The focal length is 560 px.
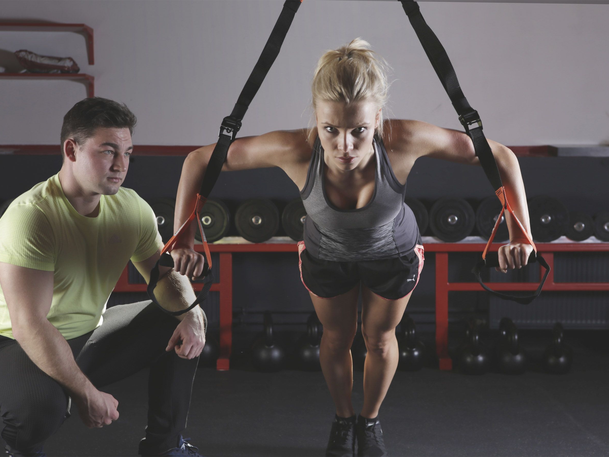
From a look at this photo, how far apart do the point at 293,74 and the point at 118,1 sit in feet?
4.36

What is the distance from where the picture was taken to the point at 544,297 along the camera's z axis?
141 inches

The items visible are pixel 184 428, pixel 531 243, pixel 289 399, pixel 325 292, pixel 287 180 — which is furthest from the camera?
pixel 287 180

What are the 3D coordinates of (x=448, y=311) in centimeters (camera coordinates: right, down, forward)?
(99, 57, 385)

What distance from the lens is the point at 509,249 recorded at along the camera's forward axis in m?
1.42

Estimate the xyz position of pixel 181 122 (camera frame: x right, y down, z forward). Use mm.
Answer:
(-884, -766, 4053)

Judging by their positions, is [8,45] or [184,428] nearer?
[184,428]

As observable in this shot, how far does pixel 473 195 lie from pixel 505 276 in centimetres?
55

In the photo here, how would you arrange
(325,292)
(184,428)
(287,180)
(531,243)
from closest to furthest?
(531,243) < (325,292) < (184,428) < (287,180)

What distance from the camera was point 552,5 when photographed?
3.97 metres

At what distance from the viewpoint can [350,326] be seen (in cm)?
191

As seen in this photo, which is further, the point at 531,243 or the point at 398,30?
the point at 398,30

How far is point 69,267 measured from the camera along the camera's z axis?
1685mm

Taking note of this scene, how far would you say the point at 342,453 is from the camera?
203 centimetres

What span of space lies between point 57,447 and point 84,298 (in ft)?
2.99

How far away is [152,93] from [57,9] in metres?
0.87

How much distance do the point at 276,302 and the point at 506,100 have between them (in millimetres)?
2189

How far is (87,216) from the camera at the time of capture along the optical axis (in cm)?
173

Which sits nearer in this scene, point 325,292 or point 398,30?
point 325,292

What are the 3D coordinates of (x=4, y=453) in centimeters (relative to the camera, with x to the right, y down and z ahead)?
(-119, 89, 223)

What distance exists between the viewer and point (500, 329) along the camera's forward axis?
3.33 metres

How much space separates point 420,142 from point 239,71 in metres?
2.67

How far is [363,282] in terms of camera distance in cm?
182
